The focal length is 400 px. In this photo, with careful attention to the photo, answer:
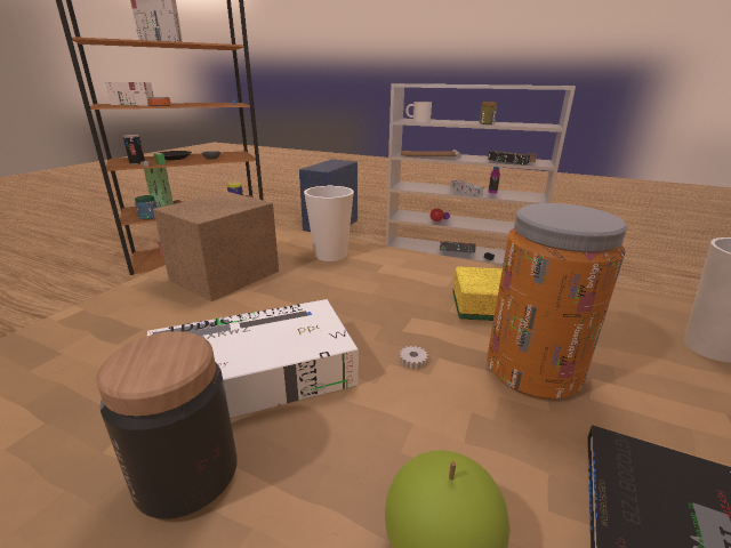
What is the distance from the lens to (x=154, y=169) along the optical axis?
194.8 cm

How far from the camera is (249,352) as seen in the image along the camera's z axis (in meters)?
0.324

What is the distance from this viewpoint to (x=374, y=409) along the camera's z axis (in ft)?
1.057

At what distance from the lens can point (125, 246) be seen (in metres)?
1.854

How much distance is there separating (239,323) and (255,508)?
0.523 ft

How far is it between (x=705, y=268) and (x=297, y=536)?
41.9 centimetres

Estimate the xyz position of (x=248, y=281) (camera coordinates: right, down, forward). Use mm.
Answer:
(-150, 9, 513)

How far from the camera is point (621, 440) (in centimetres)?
28.1

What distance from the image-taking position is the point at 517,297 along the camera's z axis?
31.1 centimetres

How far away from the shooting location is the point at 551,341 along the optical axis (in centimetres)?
30.6

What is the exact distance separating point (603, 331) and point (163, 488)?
423 millimetres

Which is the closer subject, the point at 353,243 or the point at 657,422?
the point at 657,422

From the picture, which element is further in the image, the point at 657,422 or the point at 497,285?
the point at 497,285

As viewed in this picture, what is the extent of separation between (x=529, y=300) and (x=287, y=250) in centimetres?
40.6

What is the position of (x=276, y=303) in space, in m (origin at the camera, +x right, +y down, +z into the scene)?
(-0.105, 0.034, 0.474)

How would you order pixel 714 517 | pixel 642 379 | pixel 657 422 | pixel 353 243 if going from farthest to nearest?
pixel 353 243
pixel 642 379
pixel 657 422
pixel 714 517

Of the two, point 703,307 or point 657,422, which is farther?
point 703,307

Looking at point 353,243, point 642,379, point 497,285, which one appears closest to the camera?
point 642,379

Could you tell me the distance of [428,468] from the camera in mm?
207

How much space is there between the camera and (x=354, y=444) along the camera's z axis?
29.1 cm

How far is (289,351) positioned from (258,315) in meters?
0.066

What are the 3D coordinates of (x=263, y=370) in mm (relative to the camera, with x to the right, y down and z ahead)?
(-78, 73, 305)

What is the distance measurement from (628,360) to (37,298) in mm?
2113
